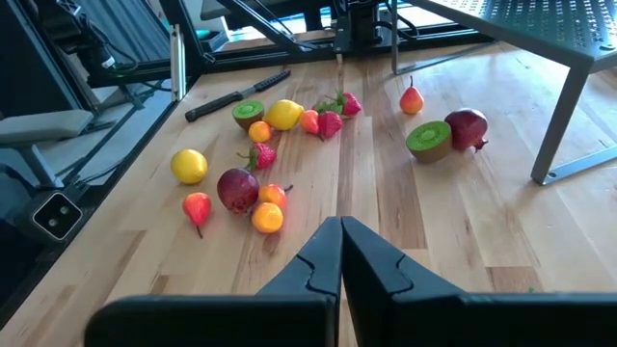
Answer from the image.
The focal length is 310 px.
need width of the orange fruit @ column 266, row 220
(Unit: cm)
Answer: 3.1 centimetres
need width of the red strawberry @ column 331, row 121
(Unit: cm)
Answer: 3.2 centimetres
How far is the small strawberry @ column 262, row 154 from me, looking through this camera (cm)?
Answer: 39.7 centimetres
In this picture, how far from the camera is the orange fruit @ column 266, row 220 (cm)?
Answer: 31.5 centimetres
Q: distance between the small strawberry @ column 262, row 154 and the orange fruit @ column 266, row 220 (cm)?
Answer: 11.0 centimetres
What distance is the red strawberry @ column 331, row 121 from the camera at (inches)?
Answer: 16.8 inches
